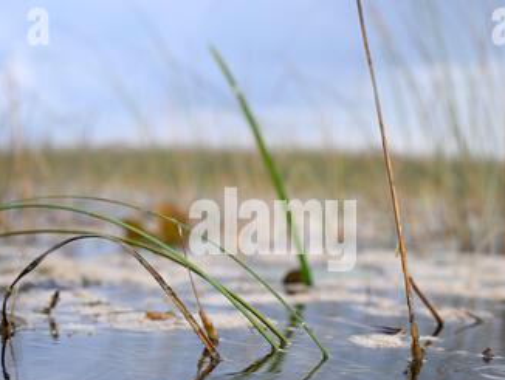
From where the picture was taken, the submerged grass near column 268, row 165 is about 112.8 cm away.
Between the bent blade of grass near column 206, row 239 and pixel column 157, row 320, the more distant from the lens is pixel column 157, row 320.
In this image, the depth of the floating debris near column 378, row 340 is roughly 97.9 cm.
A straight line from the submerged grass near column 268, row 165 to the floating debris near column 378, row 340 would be 23.8 cm long.
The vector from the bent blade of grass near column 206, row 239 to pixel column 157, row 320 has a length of 19.6 cm.
